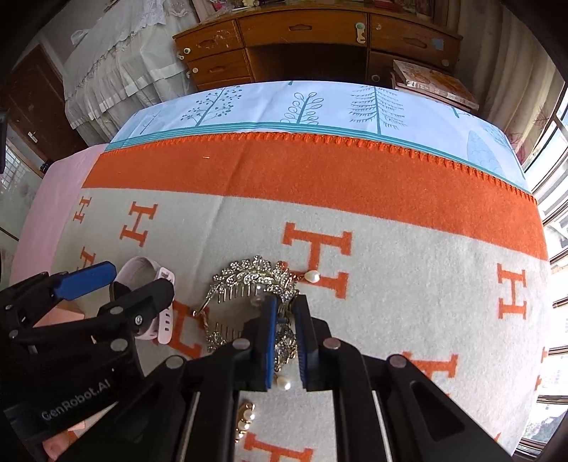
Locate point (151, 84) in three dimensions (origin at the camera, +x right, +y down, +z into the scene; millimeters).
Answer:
(-695, -835, 730)

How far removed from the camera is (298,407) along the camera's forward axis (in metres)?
0.104

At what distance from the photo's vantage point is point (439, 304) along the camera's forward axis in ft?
0.366

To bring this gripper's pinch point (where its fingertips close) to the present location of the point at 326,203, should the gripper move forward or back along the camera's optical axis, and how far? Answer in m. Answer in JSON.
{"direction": "forward", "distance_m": 0.022}

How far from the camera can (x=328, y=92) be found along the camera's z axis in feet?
0.686

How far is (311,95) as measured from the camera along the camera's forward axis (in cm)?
21.0

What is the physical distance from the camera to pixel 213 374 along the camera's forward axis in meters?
0.060

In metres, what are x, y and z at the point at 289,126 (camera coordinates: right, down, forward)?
(0.004, -0.116, 0.191)

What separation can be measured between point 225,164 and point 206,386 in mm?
176

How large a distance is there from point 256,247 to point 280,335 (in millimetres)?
61

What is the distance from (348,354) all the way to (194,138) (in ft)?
0.805

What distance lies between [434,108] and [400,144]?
109mm

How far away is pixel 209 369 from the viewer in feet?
0.203

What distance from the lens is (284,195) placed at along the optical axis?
0.159 m

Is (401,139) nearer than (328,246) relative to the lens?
No

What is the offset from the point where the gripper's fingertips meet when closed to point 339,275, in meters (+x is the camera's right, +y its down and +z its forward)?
(0.033, -0.017, 0.002)

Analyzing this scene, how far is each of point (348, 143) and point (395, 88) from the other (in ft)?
1.584

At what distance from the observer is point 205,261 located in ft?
0.492

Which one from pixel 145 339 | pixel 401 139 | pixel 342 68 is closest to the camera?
pixel 145 339

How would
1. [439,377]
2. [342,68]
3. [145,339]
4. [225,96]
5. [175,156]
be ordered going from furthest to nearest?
[342,68]
[225,96]
[175,156]
[145,339]
[439,377]

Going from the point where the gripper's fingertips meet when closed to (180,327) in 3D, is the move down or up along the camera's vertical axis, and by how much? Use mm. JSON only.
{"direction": "down", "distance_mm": 23}

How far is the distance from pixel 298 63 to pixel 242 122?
0.974 meters

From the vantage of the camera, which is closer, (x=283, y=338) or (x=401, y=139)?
(x=283, y=338)

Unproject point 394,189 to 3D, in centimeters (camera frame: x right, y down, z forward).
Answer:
(8.3, -4.2, 14.6)

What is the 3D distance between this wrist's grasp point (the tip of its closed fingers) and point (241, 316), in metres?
0.030

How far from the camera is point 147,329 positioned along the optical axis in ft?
0.393

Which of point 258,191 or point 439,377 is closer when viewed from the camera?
point 439,377
